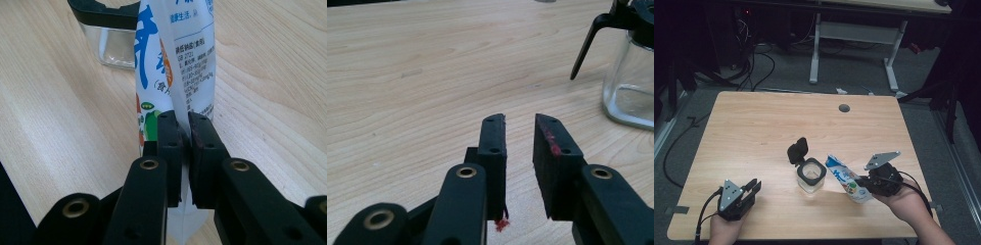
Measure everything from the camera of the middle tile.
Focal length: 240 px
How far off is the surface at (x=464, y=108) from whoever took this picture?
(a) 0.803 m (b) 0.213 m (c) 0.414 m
b
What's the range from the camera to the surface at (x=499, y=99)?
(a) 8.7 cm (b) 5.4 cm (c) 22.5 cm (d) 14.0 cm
c
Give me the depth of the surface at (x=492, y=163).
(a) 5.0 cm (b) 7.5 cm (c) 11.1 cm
b
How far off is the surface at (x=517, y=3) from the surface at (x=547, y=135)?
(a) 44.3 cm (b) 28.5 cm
a
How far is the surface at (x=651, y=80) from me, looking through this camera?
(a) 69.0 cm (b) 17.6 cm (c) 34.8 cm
b
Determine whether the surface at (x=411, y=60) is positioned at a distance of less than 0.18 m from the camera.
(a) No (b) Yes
a
